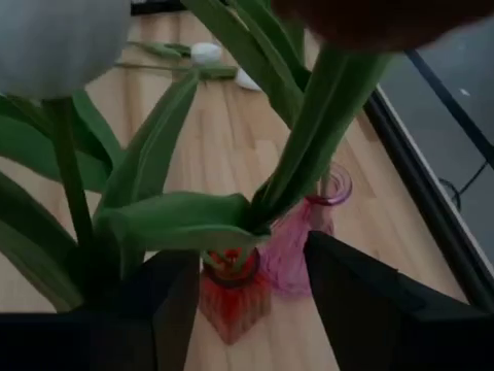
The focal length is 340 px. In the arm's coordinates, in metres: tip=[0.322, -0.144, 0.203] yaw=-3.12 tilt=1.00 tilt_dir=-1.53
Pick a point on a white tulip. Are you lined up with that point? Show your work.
White tulip: pixel (25, 36)
Where the gripper would land if lowered vertically: (244, 361)
Error right in the image ≈ -0.039 m
Error up in the image ≈ -0.001 m
Image right, in the arm's axes = (cos(yaw), sin(yaw)) = (cos(-3.12), sin(-3.12)) = (-1.000, -0.022)
Image up, in the arm's axes = (-sin(yaw), cos(yaw)) = (0.022, -1.000)
Move = error right × image right + error up × image up = -0.039 × (-1.000, -0.022) + (-0.001) × (0.022, -1.000) = (0.039, 0.002) m
Goal = tip + move = (0.322, -0.144) + (0.039, 0.002) = (0.361, -0.142) m
Length of the move = √(0.039² + 0.002²) = 0.039 m
Lined up (within 0.02 m)? 0.039 ≥ 0.02, so no
